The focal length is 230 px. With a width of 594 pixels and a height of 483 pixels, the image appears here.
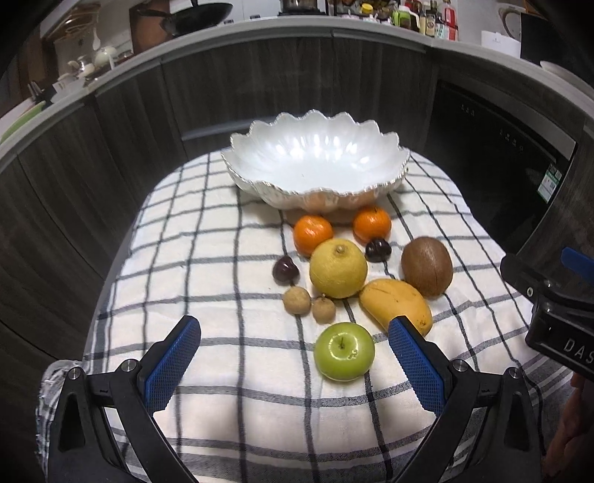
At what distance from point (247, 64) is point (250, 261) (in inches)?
28.15

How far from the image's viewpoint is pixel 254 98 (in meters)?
0.669

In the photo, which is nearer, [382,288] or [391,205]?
[382,288]

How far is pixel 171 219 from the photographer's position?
1.059 feet

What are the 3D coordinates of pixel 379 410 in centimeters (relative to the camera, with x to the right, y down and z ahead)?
(7.3, 13.5, 15.2)

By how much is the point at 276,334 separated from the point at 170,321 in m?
0.117

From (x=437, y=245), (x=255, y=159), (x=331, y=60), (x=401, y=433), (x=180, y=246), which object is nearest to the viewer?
(x=401, y=433)

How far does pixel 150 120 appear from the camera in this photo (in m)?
0.656

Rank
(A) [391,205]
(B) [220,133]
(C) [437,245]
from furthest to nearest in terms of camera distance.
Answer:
(B) [220,133]
(A) [391,205]
(C) [437,245]

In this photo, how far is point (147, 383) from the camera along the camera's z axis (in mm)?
58

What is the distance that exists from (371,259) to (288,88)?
711 millimetres

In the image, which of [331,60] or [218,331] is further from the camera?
[331,60]

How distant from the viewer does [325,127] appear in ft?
1.345

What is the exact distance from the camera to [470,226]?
0.924 feet

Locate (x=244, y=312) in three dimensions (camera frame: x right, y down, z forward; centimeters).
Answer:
(-5.1, 6.1, 22.3)

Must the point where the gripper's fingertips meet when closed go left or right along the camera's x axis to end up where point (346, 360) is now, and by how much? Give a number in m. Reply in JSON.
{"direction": "right", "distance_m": 0.038}

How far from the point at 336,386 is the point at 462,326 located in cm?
15.2

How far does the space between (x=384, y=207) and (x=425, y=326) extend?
0.197 m

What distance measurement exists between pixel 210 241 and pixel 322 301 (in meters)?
0.170

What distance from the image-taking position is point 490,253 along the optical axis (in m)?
0.246

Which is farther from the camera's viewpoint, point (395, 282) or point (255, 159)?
point (255, 159)

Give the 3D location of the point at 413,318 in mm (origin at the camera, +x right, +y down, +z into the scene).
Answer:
(101, 56, 171)

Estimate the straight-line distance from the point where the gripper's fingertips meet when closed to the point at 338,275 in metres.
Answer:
0.069

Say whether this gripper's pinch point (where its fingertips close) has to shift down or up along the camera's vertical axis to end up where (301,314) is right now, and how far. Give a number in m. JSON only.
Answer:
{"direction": "down", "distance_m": 0.026}

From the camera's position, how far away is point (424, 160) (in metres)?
0.409

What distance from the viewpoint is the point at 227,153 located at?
0.316 m

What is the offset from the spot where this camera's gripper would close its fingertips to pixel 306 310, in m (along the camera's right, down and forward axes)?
(0.012, 0.020, 0.080)
